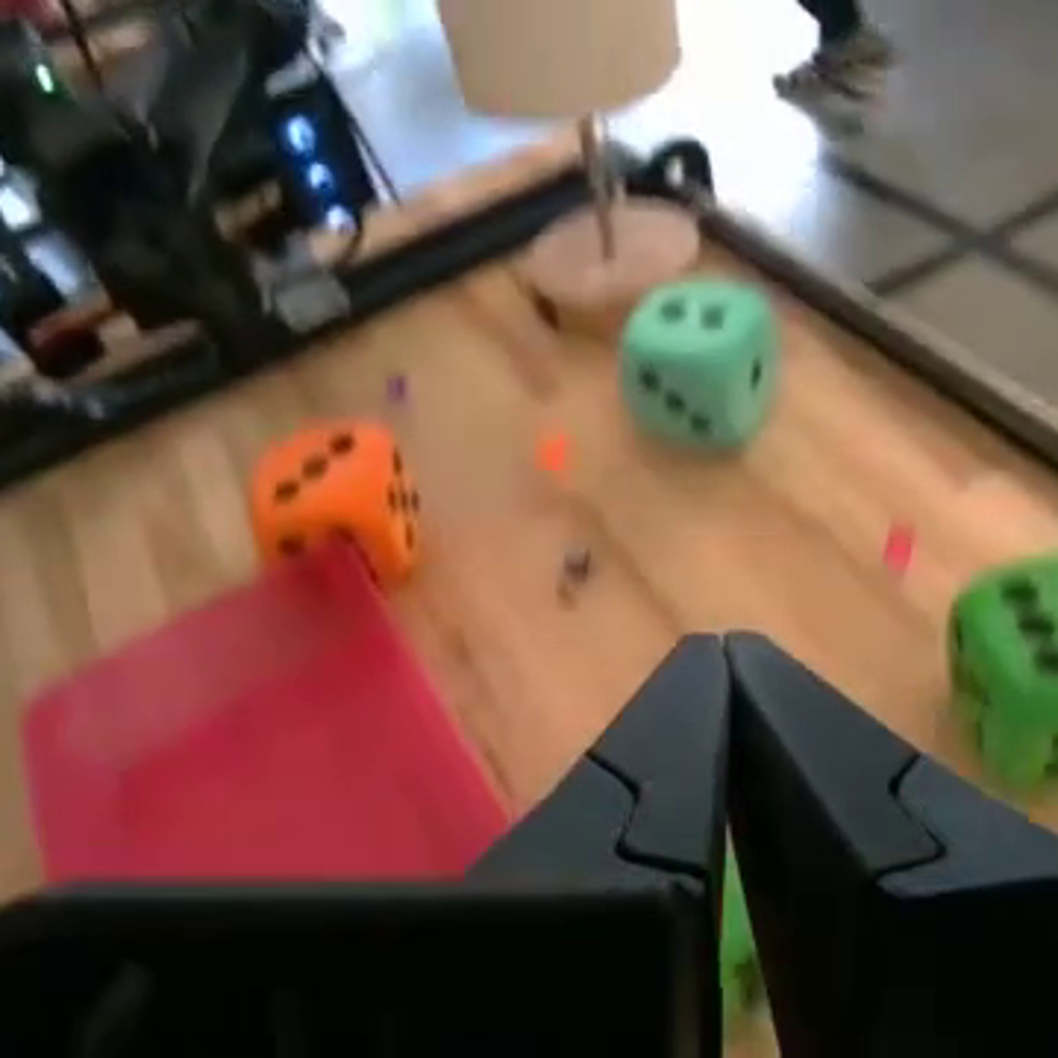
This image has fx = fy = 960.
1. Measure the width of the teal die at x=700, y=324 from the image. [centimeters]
Approx. 9.8cm
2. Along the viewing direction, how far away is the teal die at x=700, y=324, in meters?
Approx. 0.594m
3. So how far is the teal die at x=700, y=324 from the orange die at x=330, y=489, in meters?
Approx. 0.242m
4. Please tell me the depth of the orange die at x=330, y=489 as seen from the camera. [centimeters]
Approx. 54.5cm
